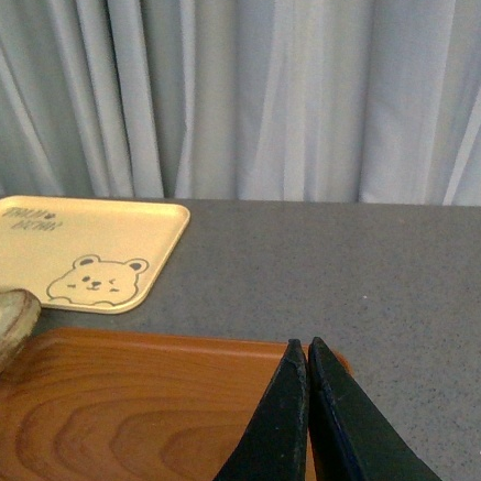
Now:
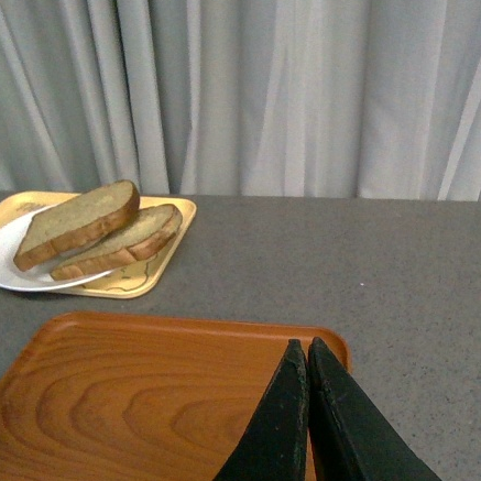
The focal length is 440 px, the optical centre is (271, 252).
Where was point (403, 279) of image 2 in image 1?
[408, 291]
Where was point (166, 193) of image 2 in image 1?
[160, 196]
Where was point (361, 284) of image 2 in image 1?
[364, 297]
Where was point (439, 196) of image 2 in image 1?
[445, 201]
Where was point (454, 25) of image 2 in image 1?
[462, 23]
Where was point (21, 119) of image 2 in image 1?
[8, 120]
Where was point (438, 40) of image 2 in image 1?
[446, 38]
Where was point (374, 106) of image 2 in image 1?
[378, 107]
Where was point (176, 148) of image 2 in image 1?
[170, 150]
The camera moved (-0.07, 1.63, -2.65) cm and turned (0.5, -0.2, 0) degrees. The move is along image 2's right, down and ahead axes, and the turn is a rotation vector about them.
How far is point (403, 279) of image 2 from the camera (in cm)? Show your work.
In image 1: (408, 291)
Lens distortion: small
Without the rotation = (408, 291) rotated by (-0.5, 0.2, 0) degrees = (410, 295)
Parallax in y = 295 - 279 = 16 px
Pixels from centre = 295 - 252 = 43 px
Depth = (focal length * move down - pixels from centre * move ahead) / parallax = (440 * 1.63 - 43 * (-2.65)) / 16 = (717.2 - (-113.95)) / 16 = 831.15 / 16 = 51.9 cm
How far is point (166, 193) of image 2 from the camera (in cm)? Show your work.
In image 1: (160, 196)
Lens distortion: small
Without the rotation = (160, 196) rotated by (-0.5, 0.2, 0) degrees = (162, 200)
Parallax in y = 200 - 193 = 7 px, too small to triangulate
Depth by eye ≈ 71.2 cm
